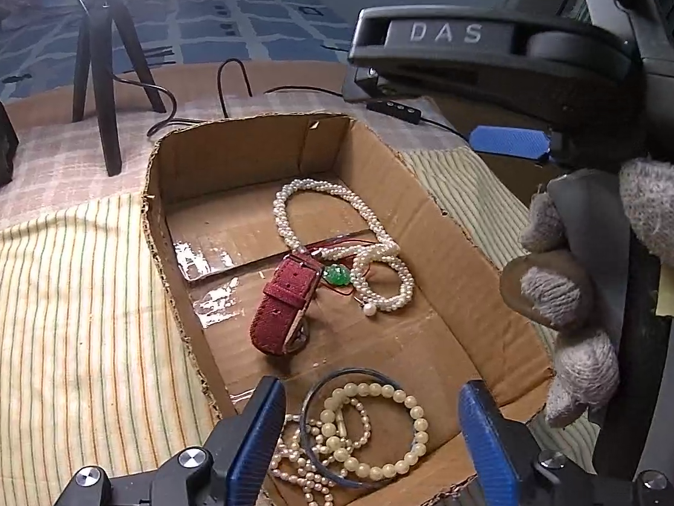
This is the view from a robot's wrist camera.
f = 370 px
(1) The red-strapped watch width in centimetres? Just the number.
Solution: 2.2
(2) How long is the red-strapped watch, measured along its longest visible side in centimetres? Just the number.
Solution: 5.4
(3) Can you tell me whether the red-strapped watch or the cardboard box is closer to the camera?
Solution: red-strapped watch
